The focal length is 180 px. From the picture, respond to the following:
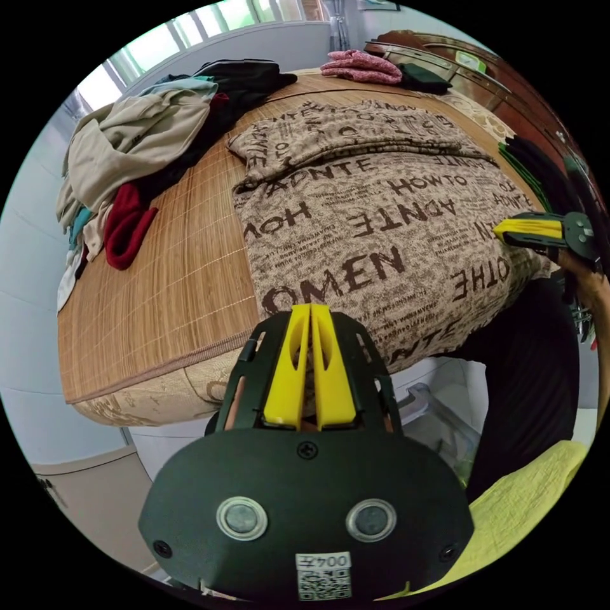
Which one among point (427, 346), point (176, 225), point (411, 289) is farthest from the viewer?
point (176, 225)

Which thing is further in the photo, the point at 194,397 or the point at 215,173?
the point at 215,173

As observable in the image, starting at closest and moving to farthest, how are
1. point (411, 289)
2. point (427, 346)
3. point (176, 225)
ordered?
point (411, 289)
point (427, 346)
point (176, 225)

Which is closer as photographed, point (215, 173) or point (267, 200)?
point (267, 200)

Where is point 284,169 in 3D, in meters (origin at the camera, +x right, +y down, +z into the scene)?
(-0.048, -0.301, 0.317)

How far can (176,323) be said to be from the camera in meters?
0.292

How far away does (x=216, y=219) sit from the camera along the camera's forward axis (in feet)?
1.095

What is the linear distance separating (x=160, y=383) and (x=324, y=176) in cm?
54.2

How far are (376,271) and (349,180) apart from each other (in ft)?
0.704

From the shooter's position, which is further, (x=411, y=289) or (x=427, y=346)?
(x=427, y=346)

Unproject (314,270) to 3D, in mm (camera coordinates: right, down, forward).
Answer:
(11, -61, 270)

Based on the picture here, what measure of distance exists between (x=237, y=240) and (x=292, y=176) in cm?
18.3

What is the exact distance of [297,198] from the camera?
310mm

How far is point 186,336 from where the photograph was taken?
283 millimetres

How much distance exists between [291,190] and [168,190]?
46.9 cm

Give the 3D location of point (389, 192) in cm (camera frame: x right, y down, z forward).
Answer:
(16.1, -23.2, 28.8)

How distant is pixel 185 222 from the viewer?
1.151ft

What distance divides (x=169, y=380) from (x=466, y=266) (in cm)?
58.0

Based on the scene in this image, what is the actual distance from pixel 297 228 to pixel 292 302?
0.440 ft

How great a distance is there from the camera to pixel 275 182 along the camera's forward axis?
0.330 metres

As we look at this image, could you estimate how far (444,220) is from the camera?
25.7 centimetres

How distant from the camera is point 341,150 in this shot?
0.303m

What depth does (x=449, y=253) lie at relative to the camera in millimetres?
242
